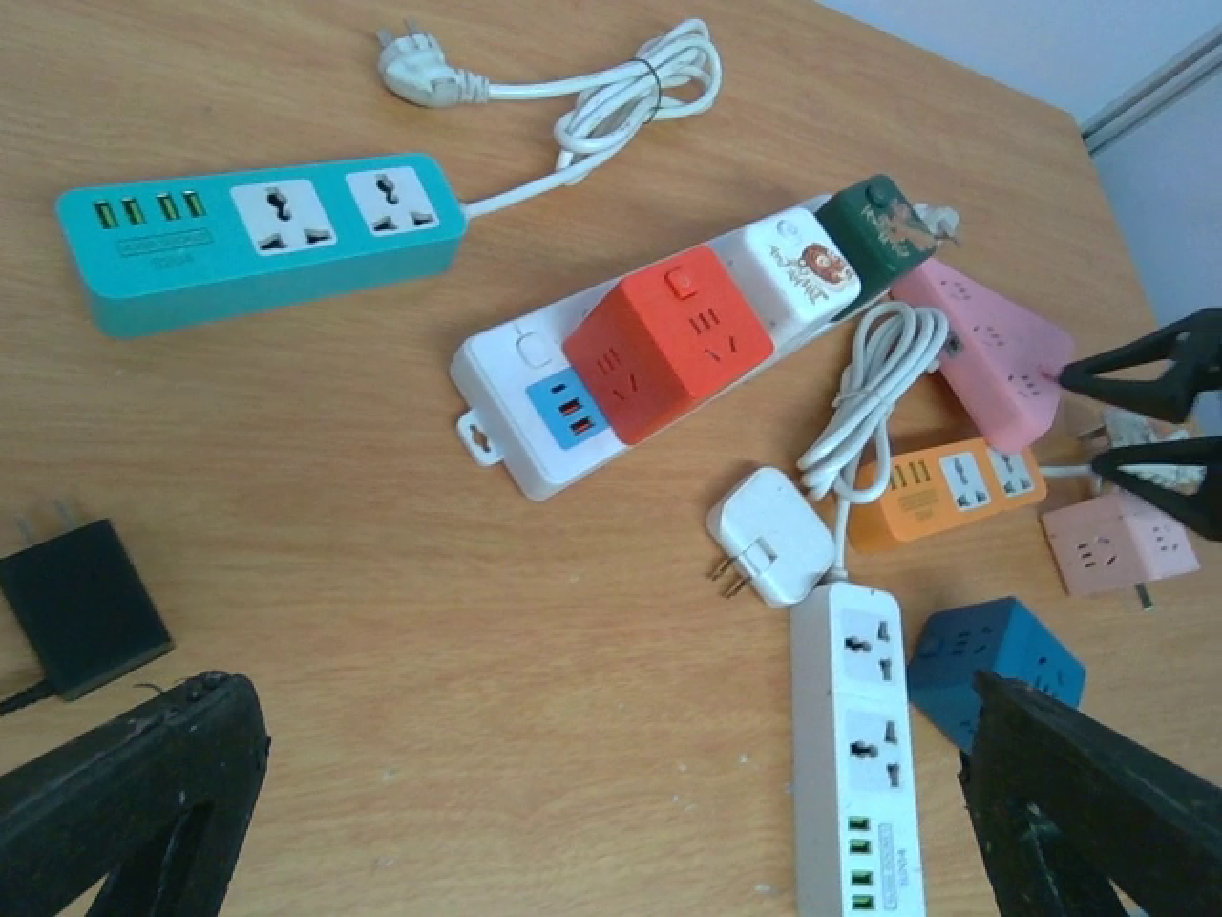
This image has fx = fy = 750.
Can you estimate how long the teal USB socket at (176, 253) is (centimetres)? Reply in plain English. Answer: About 15.6 cm, I think.
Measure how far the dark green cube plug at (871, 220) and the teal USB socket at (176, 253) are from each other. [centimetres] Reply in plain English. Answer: The distance is about 33.4 cm.
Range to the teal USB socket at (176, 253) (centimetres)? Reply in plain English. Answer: Maybe 28.7 cm.
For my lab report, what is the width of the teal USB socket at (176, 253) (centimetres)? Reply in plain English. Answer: Something like 5.7 cm.
